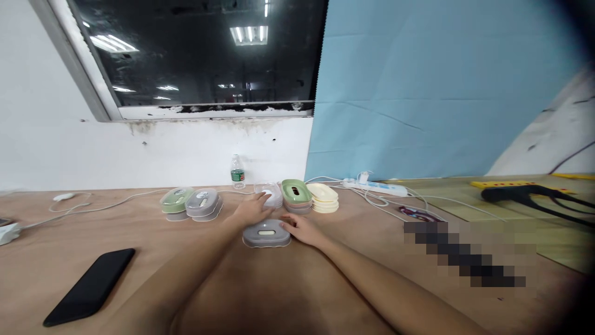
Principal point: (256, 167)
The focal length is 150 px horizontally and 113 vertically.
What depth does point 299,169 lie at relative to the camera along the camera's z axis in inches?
28.93

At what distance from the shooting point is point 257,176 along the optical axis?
29.09 inches

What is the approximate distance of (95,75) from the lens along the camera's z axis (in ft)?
1.785

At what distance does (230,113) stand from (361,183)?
0.732 meters

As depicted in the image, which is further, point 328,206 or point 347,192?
point 347,192

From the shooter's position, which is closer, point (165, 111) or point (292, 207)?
point (292, 207)

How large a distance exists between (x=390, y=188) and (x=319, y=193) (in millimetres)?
373

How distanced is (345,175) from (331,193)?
0.989 feet

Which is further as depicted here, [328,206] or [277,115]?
[277,115]

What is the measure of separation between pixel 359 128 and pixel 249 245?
72.9cm

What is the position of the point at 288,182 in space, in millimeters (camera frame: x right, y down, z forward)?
(121, 73, 554)

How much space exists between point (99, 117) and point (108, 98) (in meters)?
0.109

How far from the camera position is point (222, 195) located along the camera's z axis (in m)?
0.699

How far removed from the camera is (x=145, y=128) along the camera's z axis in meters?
0.622

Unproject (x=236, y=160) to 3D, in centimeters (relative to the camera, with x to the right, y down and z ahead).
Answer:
(-9.2, -4.3, 66.1)

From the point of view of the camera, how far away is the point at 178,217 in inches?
20.46

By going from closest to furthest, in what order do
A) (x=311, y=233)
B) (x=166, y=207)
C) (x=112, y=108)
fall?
(x=311, y=233) < (x=166, y=207) < (x=112, y=108)

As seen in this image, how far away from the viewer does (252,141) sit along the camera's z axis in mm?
649

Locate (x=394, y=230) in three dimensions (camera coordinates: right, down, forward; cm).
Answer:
(41.6, 25.0, 44.4)

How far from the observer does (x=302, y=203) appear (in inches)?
19.80

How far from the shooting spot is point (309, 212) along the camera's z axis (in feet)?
1.725

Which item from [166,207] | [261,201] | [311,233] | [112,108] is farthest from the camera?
[112,108]

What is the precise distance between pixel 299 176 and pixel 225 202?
15.75 inches
